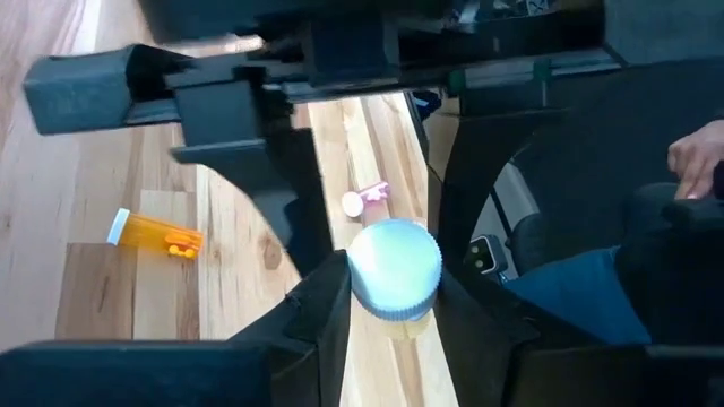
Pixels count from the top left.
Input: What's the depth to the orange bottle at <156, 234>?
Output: 28.5 centimeters.
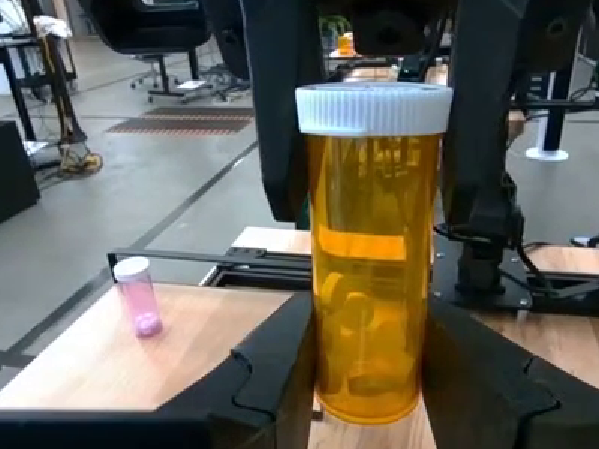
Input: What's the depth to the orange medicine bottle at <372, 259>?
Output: 8.5 centimeters.
